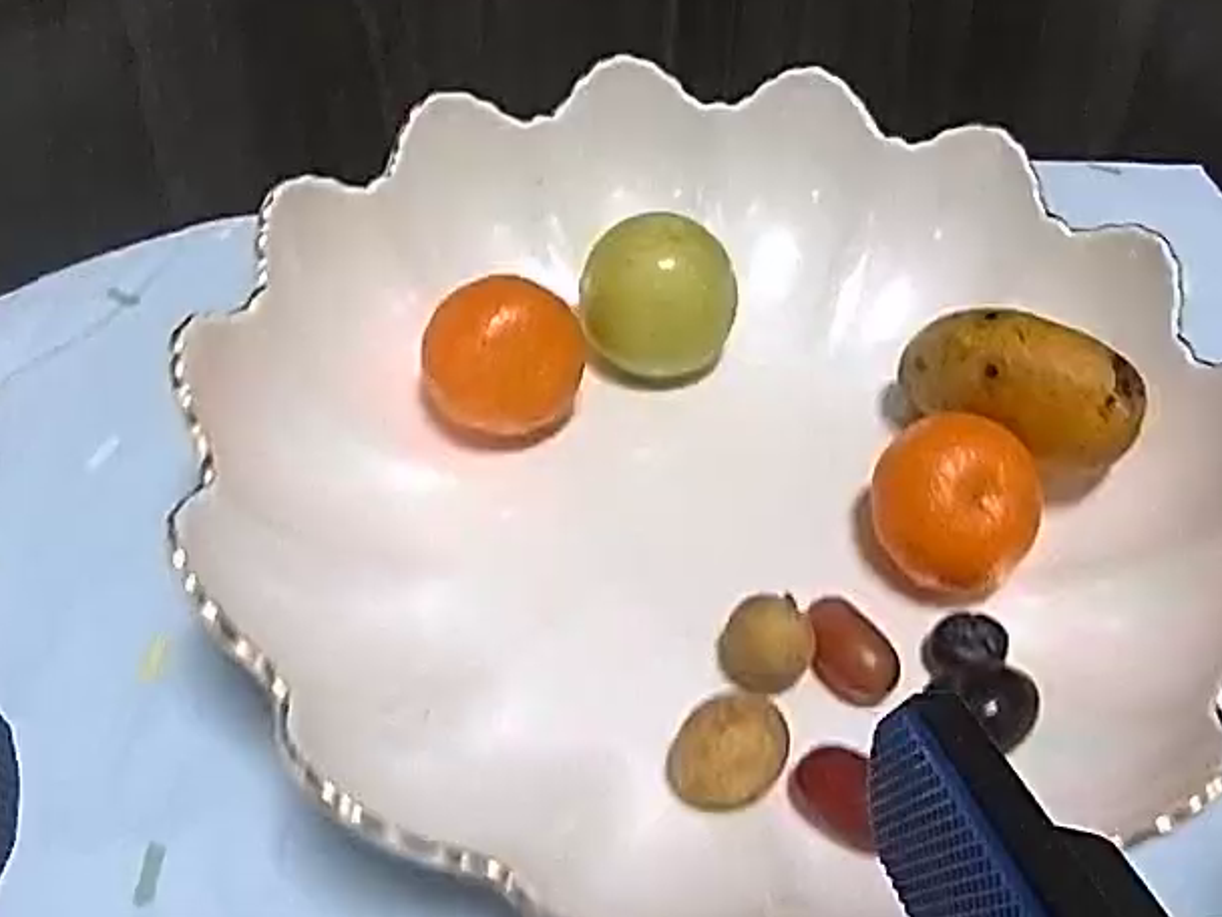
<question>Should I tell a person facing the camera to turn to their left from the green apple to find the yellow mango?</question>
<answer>yes</answer>
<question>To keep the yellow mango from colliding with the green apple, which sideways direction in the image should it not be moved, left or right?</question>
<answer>left</answer>
